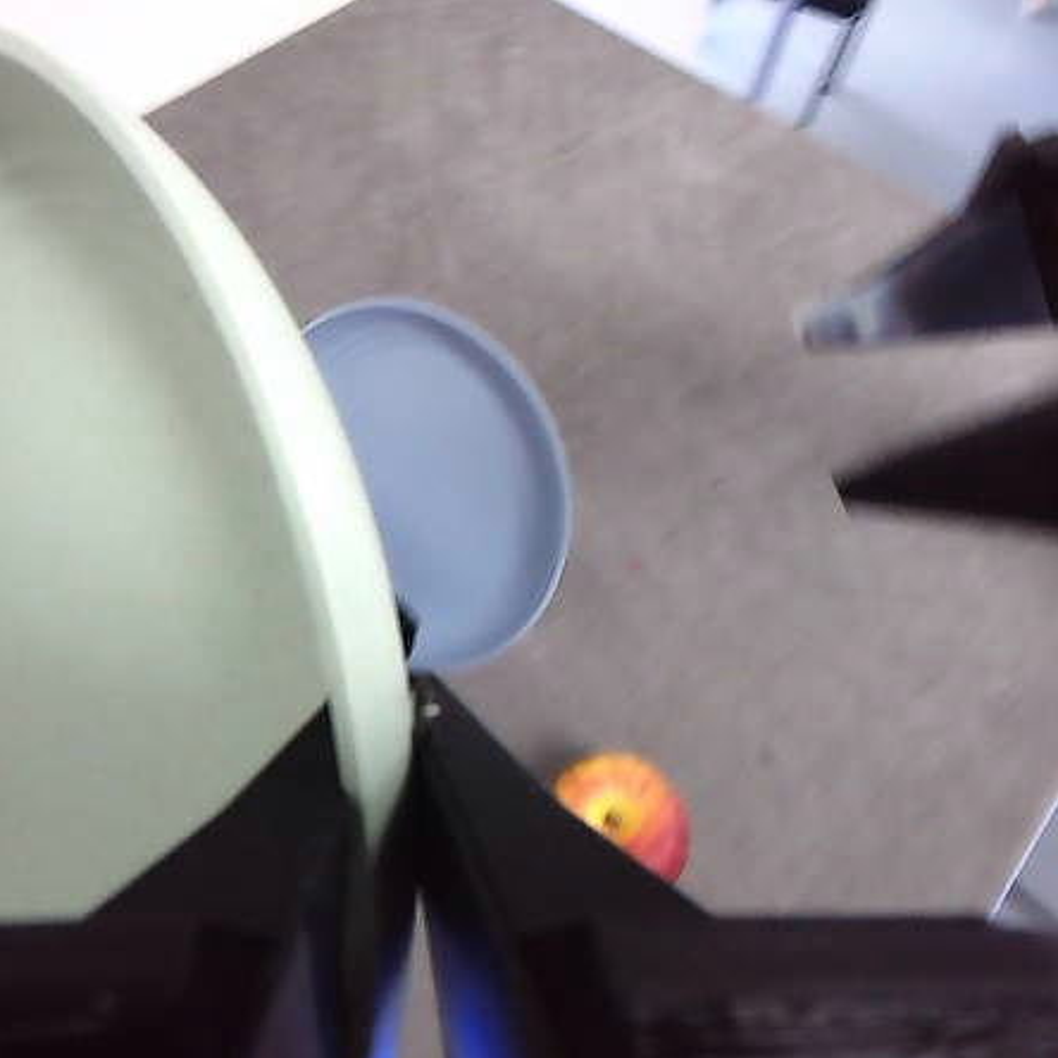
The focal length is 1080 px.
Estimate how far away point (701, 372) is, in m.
0.759
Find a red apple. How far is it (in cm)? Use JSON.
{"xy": [625, 811], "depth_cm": 51.2}
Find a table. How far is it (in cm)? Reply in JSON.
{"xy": [756, 568], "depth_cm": 67.0}
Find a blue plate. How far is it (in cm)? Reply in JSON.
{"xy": [446, 482], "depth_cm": 56.6}
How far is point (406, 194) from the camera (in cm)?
84.5
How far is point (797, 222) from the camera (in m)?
0.852
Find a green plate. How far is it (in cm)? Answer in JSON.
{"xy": [20, 542], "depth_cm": 18.7}
